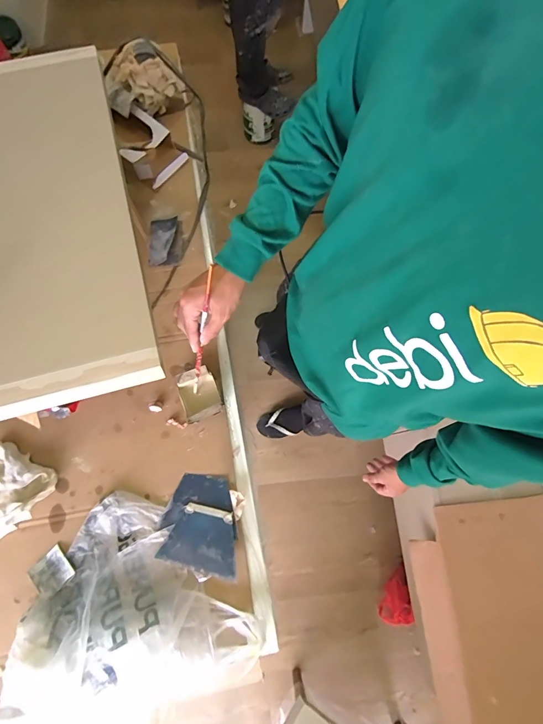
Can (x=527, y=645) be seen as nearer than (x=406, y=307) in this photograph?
No

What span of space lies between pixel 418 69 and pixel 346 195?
11.1 cm

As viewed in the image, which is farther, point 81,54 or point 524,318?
point 81,54

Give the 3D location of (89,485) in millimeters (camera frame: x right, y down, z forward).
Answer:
(-329, 224, 644)

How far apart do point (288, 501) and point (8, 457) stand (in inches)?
38.56

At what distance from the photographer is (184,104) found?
88.7 centimetres

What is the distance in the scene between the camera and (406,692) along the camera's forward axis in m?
1.216

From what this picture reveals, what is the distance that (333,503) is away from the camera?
1377mm

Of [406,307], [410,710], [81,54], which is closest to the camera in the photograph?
[406,307]

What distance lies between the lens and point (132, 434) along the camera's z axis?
0.669 m

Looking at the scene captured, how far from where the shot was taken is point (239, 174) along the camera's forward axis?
174.6 cm

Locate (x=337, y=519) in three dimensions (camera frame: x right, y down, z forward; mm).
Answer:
(253, 605, 1363)

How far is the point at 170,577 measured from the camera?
2.002 ft

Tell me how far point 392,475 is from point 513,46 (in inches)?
24.21

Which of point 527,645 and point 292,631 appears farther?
point 292,631

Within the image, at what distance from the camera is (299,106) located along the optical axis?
0.442 meters

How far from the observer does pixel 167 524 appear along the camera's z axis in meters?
0.626

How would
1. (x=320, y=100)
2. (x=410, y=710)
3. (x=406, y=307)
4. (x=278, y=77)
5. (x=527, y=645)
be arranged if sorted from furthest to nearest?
(x=278, y=77) > (x=410, y=710) > (x=527, y=645) > (x=320, y=100) > (x=406, y=307)

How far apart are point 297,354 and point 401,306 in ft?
1.031

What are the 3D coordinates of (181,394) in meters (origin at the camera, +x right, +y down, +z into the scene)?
(-0.173, 0.062, 0.681)

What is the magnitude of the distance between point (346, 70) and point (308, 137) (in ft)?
0.283

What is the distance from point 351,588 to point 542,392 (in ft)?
4.416

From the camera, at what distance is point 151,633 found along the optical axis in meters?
0.553
